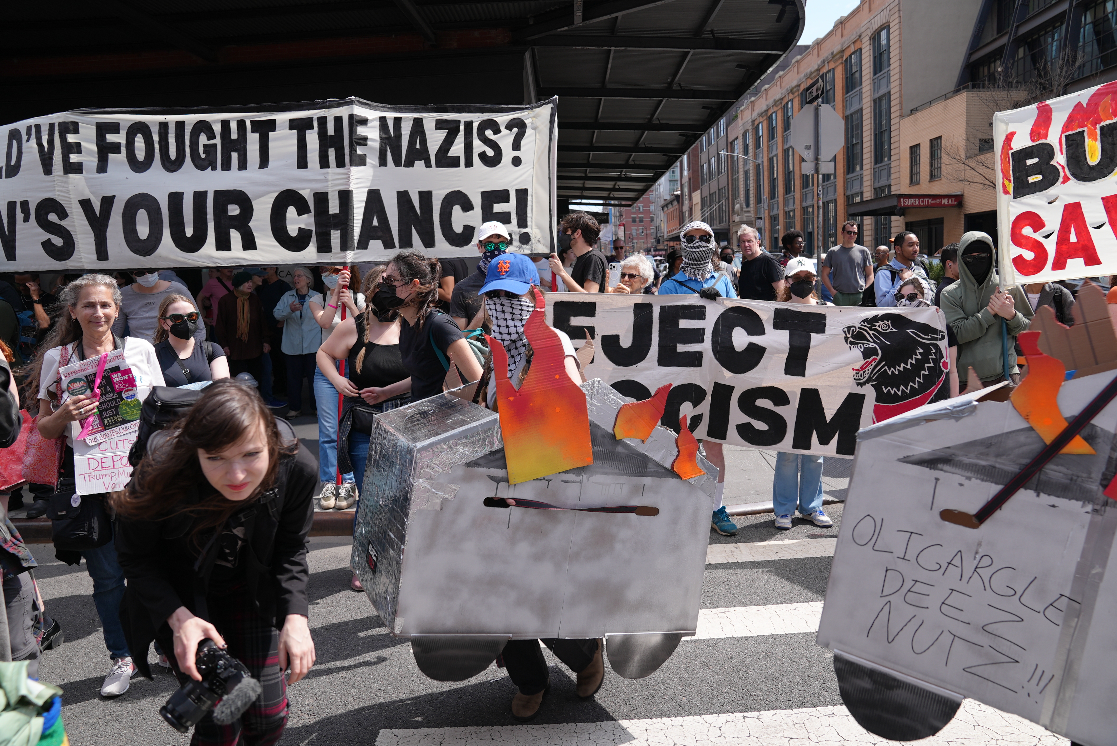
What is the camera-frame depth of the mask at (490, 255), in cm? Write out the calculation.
Edges: (486, 242), (486, 275)
Real span parallel to the image plane ≈ 19.7 cm
Span in pixels = 275 - 242 = 33 px
Focal length ≈ 740 px
Distance from the camera = focal length · real span / span in pixels = 740 · 19.7 / 33 = 441.8 cm
